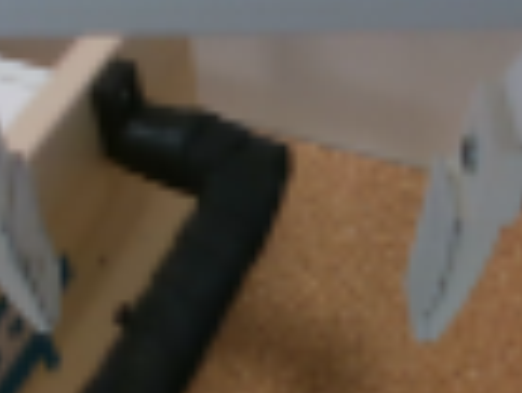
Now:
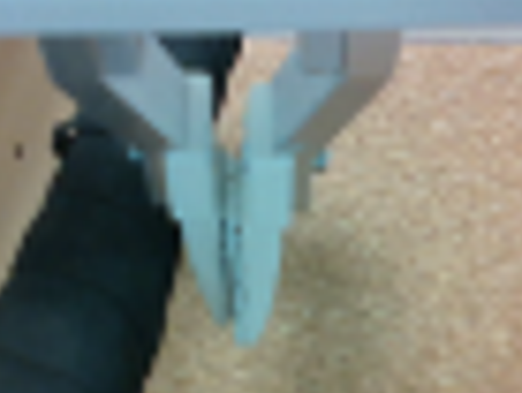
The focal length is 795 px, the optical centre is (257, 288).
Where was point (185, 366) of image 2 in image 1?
hidden
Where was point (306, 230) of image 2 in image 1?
hidden
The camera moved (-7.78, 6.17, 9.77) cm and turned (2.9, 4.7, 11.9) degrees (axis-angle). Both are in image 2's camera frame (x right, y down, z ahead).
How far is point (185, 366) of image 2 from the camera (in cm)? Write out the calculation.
Match in image 1: hidden, so can't triangulate
Depth ≈ 31.6 cm
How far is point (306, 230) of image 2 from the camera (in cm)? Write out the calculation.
Match in image 1: hidden, so can't triangulate
Depth ≈ 35.3 cm
